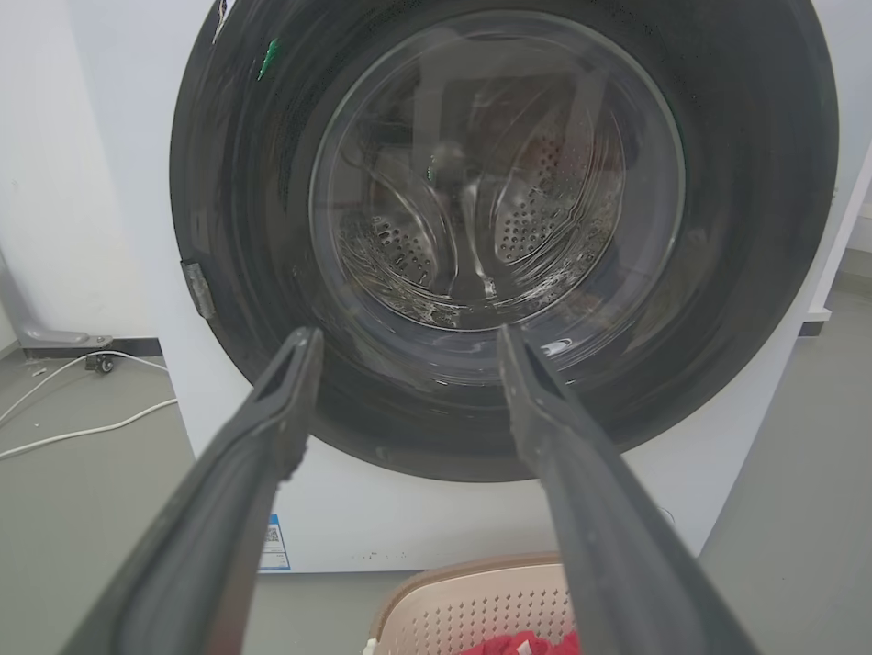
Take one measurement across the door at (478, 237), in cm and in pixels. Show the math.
True size ≈ 49.5 cm
Edge pixels: (176, 237), (820, 237)
Size in the image = 820 - 176 = 644 px
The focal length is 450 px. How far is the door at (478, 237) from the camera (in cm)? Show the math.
Depth = focal length × true size / size in the image = 450 × 49.5 / 644 = 34.6 cm
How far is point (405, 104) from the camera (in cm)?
35.4
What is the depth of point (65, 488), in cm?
75.9
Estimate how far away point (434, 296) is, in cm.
45.4
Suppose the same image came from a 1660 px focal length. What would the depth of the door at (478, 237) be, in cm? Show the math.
Depth = focal length × true size / size in the image = 1660 × 49.5 / 644 = 127.6 cm
